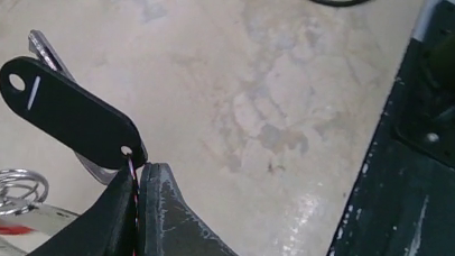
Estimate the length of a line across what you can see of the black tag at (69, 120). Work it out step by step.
True size ≈ 1.6 cm
Endpoints: (58, 139), (88, 92)
Size in pixels = √((88 − 58)² + (139 − 92)²) = 56 px
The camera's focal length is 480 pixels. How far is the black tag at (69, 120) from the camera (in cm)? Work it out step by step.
Depth = focal length × true size ÷ size in pixels = 480 × 1.6 ÷ 56 = 13.7 cm
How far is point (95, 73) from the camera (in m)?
0.440
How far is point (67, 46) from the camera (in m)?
0.446
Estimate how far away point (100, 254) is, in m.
0.080
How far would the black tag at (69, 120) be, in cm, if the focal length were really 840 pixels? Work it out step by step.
Depth = focal length × true size ÷ size in pixels = 840 × 1.6 ÷ 56 = 24.0 cm
